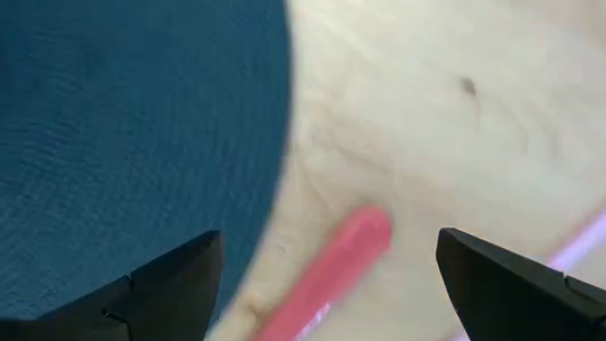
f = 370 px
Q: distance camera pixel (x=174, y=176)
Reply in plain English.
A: Looks like 16.3 centimetres.
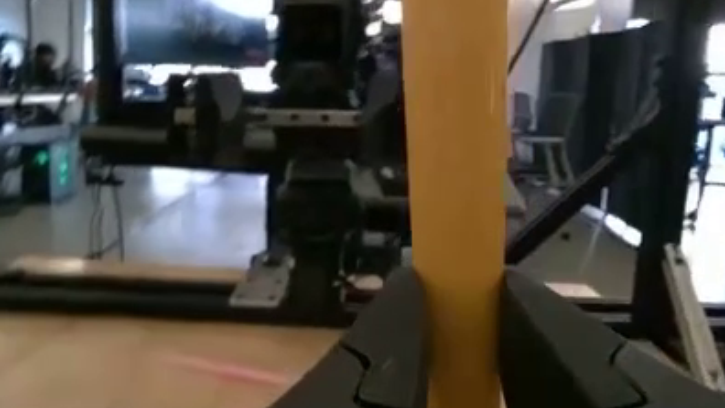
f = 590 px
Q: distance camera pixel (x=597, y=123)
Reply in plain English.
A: Looks like 384.0 centimetres.
